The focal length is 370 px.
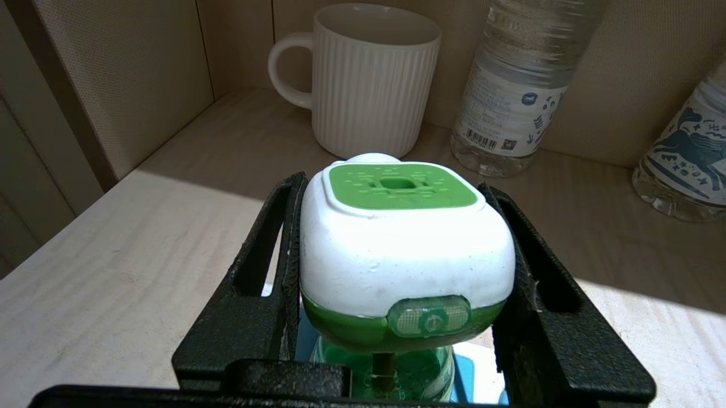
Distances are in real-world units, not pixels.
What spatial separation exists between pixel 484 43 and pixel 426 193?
0.207m

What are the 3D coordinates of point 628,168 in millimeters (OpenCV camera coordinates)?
(238, -31, 324)

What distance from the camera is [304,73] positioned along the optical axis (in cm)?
30.4

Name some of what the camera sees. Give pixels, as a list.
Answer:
- power strip [465, 368]

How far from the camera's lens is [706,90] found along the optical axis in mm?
243

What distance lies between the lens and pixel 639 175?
29.2 cm

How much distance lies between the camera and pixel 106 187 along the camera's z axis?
25.4 cm

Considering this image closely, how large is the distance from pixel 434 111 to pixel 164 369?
0.282 meters

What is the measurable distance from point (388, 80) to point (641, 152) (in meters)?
0.238

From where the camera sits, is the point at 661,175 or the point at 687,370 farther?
the point at 661,175

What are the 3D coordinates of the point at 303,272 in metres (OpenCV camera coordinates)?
(-0.013, 0.015, 0.080)

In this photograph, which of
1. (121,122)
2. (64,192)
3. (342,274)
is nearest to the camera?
(342,274)

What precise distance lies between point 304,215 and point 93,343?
0.503 ft

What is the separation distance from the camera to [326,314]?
0.247 ft

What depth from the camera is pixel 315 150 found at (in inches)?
11.79

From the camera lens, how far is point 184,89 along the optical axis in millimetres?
293

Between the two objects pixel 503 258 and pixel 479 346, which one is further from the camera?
pixel 479 346

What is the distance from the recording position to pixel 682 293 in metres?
0.225
